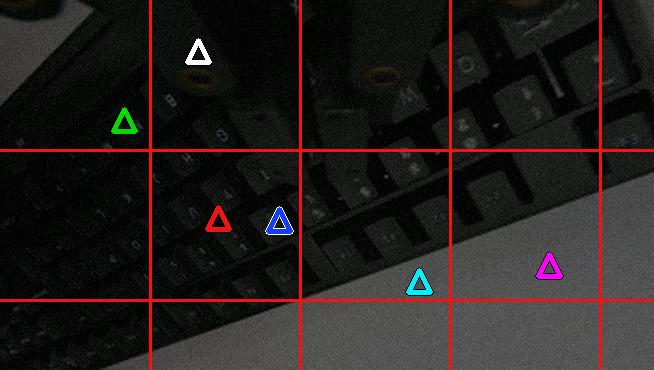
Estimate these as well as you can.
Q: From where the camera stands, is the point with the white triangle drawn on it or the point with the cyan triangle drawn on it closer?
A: point with the white triangle drawn on it
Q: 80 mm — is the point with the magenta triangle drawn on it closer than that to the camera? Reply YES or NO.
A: NO
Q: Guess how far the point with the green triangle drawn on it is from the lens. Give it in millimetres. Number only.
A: 161
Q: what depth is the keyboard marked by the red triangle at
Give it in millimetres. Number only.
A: 177
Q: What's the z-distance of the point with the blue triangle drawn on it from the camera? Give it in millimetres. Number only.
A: 161
